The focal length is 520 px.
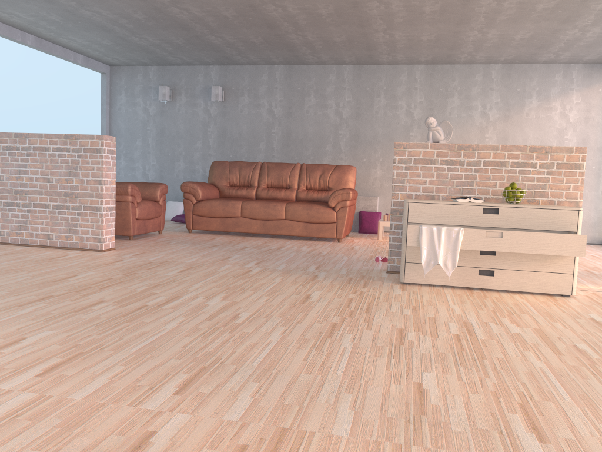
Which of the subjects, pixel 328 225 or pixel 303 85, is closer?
pixel 328 225

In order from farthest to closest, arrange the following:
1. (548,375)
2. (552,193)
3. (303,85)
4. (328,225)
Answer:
(303,85)
(328,225)
(552,193)
(548,375)

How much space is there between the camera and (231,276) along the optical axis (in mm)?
3829

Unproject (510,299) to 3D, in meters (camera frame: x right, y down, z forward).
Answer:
(1.38, 0.48, 3.43)

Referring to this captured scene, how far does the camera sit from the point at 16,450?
4.37 ft

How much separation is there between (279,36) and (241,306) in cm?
443

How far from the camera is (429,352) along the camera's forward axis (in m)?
2.26

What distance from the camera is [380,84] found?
25.3 feet

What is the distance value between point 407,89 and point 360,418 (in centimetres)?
670

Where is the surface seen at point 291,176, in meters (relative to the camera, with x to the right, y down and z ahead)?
(-0.12, -0.66, 7.02)

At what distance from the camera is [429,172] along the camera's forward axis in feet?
13.5

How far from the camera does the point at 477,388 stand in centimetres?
187

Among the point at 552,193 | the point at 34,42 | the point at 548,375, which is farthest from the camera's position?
the point at 34,42

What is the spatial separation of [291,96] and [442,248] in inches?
200

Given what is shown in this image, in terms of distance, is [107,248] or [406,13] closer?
[107,248]

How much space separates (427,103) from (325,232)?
2.75 metres

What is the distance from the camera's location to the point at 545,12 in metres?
5.15

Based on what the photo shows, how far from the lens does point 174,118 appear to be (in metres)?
8.39

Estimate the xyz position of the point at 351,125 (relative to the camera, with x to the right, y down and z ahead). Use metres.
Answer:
(0.75, -1.51, 7.83)

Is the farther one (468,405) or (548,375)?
(548,375)

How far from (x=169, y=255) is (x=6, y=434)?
3.36 metres

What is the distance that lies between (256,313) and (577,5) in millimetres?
4374

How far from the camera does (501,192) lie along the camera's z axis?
402cm
